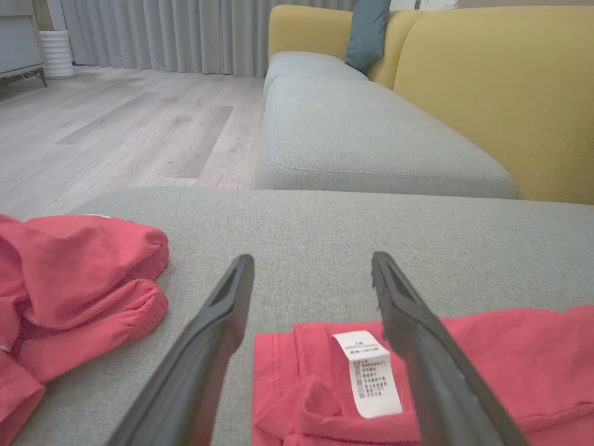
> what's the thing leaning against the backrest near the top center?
a dark teal cushion
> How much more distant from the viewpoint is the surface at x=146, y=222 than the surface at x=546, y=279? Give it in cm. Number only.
6.6
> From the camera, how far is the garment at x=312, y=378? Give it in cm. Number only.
16.3
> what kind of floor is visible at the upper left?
light wood-look planks
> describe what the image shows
Two dark gripper fingers are over a gray sofa seat with red fabric items on it, one showing a white care label, with a yellow backrest and a gray curtain behind.
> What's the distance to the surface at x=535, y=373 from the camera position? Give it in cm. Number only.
18.7
